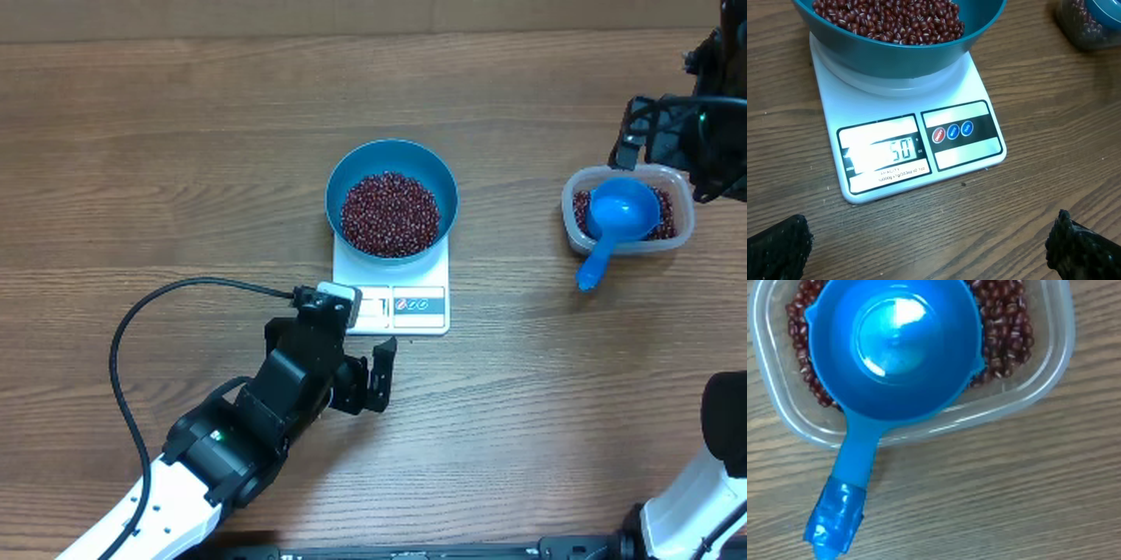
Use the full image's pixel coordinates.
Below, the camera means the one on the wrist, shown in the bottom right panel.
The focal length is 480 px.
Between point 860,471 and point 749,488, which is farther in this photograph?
point 749,488

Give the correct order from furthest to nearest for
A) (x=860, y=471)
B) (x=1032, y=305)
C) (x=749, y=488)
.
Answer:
(x=749, y=488)
(x=1032, y=305)
(x=860, y=471)

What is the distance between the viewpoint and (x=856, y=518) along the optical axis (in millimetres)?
258

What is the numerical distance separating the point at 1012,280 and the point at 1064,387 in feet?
0.301

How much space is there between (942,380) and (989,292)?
2.32 inches

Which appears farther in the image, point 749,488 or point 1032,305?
point 749,488

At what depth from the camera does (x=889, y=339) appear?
10.46 inches

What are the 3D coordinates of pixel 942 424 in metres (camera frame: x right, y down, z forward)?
(0.004, 0.002, 0.266)

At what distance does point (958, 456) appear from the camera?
340 millimetres

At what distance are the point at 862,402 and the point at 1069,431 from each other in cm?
15.6

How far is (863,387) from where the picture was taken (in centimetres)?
25.9

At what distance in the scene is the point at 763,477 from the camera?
33.0cm

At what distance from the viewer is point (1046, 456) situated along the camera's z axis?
0.346 meters

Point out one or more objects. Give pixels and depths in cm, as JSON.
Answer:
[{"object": "blue scoop", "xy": [896, 331], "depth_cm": 26.5}]

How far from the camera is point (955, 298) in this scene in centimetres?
24.8

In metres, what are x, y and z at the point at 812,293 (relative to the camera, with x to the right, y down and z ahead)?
(-0.068, -0.071, 0.262)

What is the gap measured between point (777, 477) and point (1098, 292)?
24.5 centimetres

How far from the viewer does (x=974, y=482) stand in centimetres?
34.6
